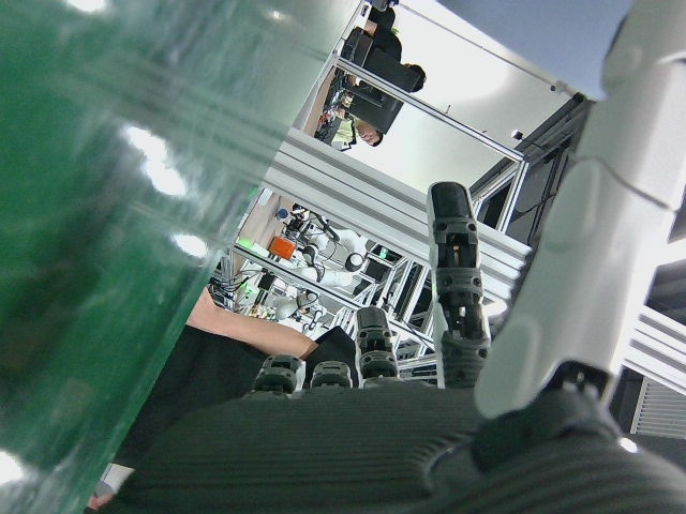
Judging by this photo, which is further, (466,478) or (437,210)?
(437,210)

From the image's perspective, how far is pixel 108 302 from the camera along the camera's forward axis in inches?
4.95

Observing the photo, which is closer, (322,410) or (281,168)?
(322,410)

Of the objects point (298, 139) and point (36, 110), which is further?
point (298, 139)

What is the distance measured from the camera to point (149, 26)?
82 millimetres

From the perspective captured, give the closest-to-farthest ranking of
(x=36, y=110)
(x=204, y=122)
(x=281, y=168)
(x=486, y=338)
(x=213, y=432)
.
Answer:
(x=36, y=110), (x=213, y=432), (x=204, y=122), (x=486, y=338), (x=281, y=168)

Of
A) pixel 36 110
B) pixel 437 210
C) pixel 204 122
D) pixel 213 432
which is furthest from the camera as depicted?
pixel 437 210

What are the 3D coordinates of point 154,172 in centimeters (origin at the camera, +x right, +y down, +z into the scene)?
(-4.4, -2.0, 11.6)

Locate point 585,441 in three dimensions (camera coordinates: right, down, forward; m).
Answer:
(0.032, 0.024, 0.065)

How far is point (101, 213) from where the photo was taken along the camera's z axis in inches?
3.82

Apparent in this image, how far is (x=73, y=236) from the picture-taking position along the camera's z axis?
90 millimetres

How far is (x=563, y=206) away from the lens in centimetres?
7.4

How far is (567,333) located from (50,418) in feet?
0.395

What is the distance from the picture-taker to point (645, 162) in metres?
0.069

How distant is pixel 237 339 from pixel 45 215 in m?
1.068

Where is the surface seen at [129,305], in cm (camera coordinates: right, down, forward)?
(-6.3, 1.3, 14.5)

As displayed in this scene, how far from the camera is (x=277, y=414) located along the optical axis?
90mm

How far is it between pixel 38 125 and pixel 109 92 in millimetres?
16

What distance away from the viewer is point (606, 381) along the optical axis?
0.224ft

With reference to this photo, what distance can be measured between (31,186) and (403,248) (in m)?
0.440

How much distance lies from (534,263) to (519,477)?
30mm

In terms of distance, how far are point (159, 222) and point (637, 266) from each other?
0.377 feet

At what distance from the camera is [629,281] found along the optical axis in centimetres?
6.8
